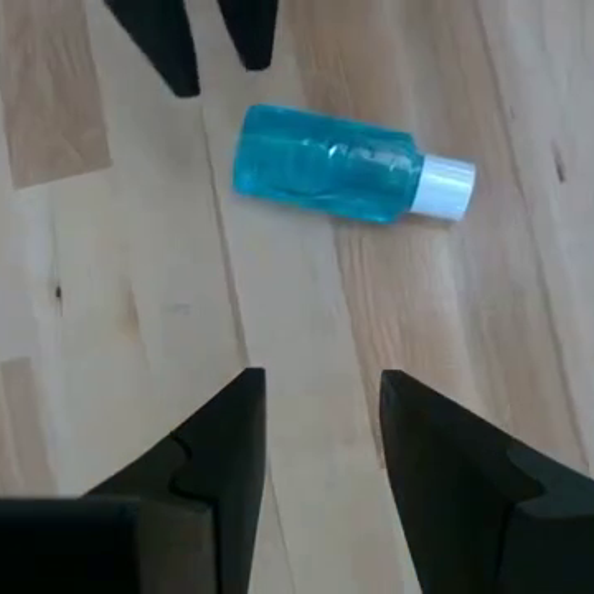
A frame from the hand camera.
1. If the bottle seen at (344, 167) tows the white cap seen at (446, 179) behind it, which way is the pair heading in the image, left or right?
Left.
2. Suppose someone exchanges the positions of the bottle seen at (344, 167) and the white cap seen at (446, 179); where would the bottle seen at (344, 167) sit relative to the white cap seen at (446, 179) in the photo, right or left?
Right.
